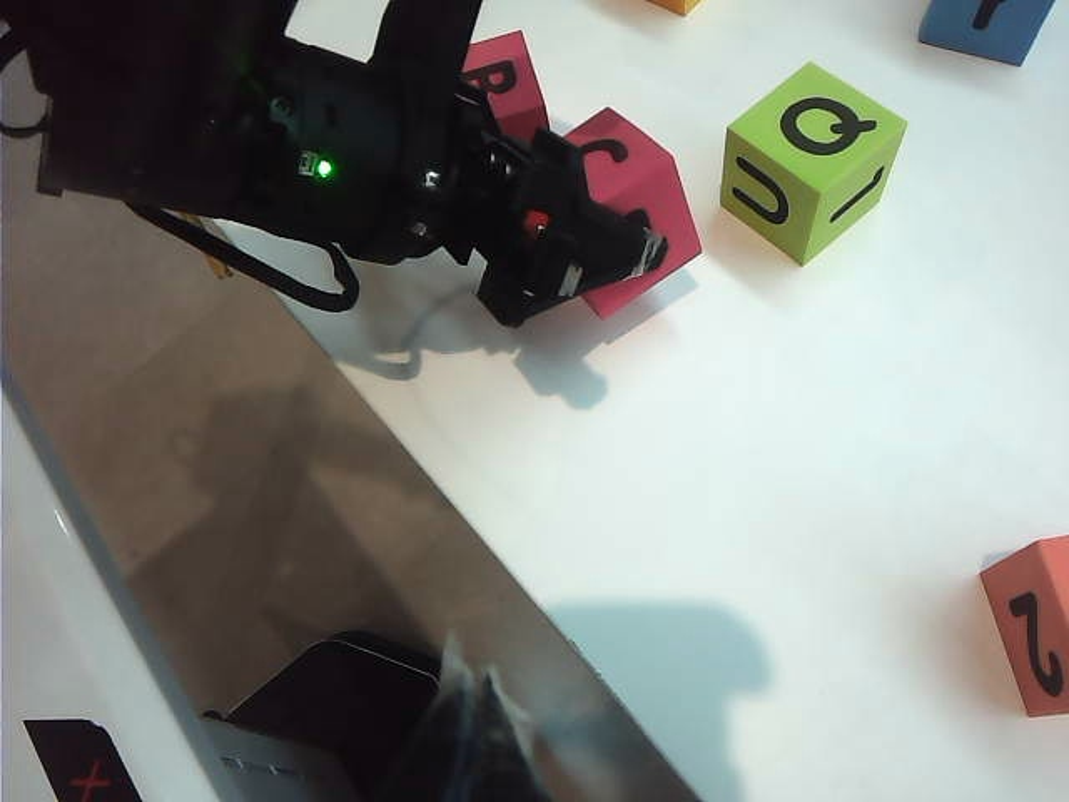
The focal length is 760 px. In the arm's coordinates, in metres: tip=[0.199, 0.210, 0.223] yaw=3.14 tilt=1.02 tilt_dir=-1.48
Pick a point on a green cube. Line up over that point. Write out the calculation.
Green cube: at (810, 154)
Where the gripper would land: (647, 773)
Error right in the picture ≈ 0.093 m
Error up in the picture ≈ 0.218 m
Picture right, in the arm's axes = (cos(yaw), sin(yaw)) = (cos(3.14), sin(3.14)) = (-1.000, 0.002)
Picture up, in the arm's axes = (-sin(yaw), cos(yaw)) = (-0.002, -1.000)
Move = error right · picture right + error up · picture up = 0.093 · (-1.000, 0.002) + 0.218 · (-0.002, -1.000) = (-0.093, -0.218) m
New position = tip + move = (0.199, 0.210) + (-0.093, -0.218) = (0.106, -0.008) m
Length of the move = √((-0.093)² + (-0.218)²) = 0.237 m
Lined up before moving (within 0.02 m)? 0.237 ≥ 0.02, so no
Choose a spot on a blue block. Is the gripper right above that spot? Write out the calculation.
Blue block: at (993, 29)
Where the gripper would land: (647, 773)
Error right in the picture ≈ 0.193 m
Error up in the picture ≈ 0.314 m
Picture right, in the arm's axes = (cos(yaw), sin(yaw)) = (cos(3.14), sin(3.14)) = (-1.000, 0.002)
Picture up, in the arm's axes = (-sin(yaw), cos(yaw)) = (-0.002, -1.000)
Move = error right · picture right + error up · picture up = 0.193 · (-1.000, 0.002) + 0.314 · (-0.002, -1.000) = (-0.194, -0.314) m
New position = tip + move = (0.199, 0.210) + (-0.194, -0.314) = (0.005, -0.104) m
Length of the move = √((-0.194)² + (-0.314)²) = 0.369 m
Lined up (within 0.02 m)? 0.369 ≥ 0.02, so no
